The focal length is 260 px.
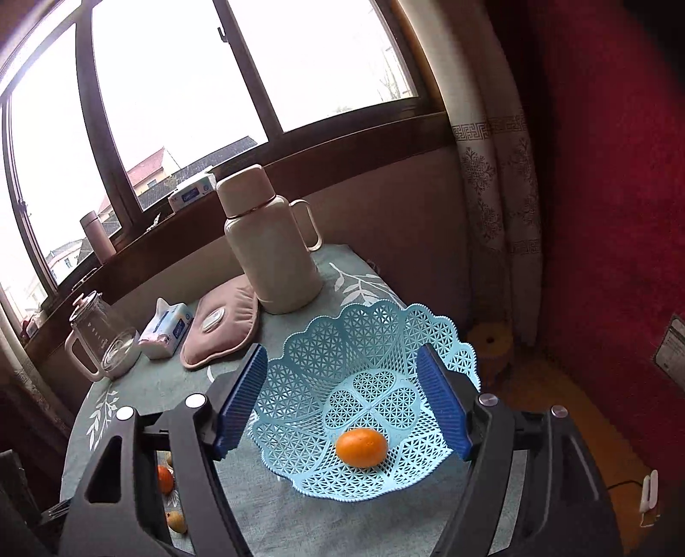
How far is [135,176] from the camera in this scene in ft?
1.970

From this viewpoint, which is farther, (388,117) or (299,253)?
(388,117)

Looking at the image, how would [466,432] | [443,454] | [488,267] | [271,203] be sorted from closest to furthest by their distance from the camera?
[466,432], [443,454], [271,203], [488,267]

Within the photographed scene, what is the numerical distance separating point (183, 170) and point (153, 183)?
11.2cm

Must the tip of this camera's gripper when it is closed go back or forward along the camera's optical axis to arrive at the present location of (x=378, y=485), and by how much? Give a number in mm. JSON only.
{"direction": "forward", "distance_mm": 26}

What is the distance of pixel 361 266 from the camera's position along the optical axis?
508 mm

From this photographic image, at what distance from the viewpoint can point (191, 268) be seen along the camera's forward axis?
629mm

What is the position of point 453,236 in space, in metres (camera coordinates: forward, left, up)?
(0.846, -0.394, 0.155)

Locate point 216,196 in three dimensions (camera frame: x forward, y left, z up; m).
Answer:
(0.583, 0.306, 0.210)

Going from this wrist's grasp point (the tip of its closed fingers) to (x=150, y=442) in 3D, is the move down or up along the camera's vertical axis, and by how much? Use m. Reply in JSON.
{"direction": "down", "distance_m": 0.018}

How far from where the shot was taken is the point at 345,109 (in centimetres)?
69.9

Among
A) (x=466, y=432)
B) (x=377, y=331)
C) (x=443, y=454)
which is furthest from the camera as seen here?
(x=377, y=331)

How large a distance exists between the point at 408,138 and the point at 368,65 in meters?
0.316

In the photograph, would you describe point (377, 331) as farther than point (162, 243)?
No

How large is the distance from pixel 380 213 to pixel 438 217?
21.3 centimetres

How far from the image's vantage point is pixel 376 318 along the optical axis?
302 millimetres

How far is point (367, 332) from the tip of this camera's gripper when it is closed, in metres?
0.181

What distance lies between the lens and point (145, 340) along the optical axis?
1.416ft

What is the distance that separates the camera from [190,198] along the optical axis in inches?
22.18

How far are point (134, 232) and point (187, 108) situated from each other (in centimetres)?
42.7

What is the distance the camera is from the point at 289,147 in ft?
2.243

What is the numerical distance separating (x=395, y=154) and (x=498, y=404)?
73.5 cm

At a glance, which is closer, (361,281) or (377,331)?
(377,331)

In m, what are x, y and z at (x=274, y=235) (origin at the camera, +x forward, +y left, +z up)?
(0.395, 0.100, 0.070)

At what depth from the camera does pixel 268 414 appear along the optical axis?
235mm

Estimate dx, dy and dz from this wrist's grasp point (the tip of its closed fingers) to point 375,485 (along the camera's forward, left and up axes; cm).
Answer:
(2.5, -2.6, -11.9)

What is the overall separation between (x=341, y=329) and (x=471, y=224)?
706 millimetres
